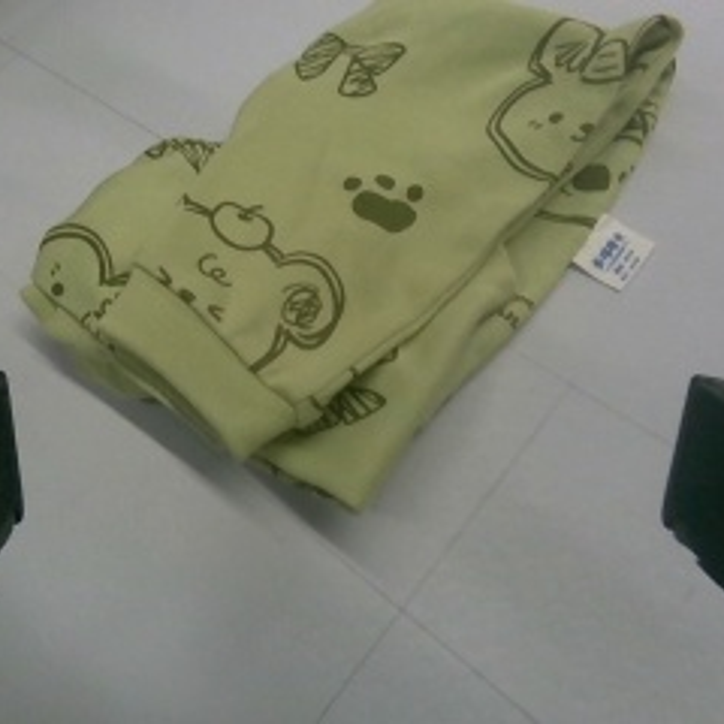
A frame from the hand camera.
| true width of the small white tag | 0.8 inches |
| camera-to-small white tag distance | 9.2 inches |
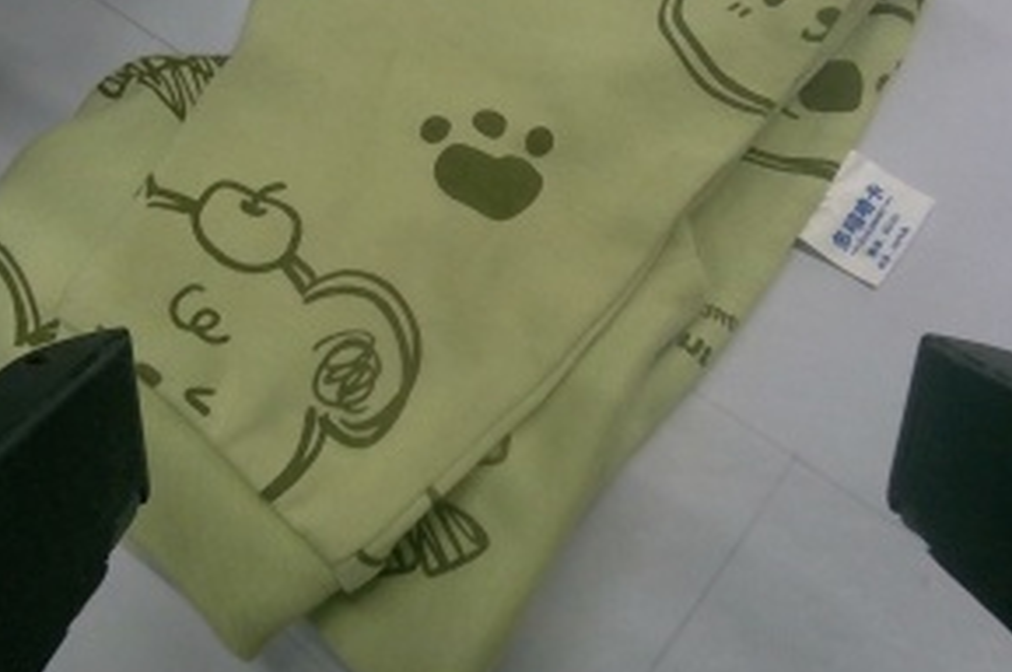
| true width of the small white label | 0.8 inches |
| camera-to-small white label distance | 6.6 inches |
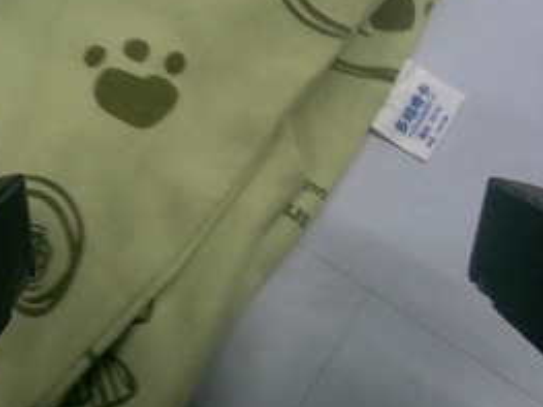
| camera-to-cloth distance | 4.6 inches |
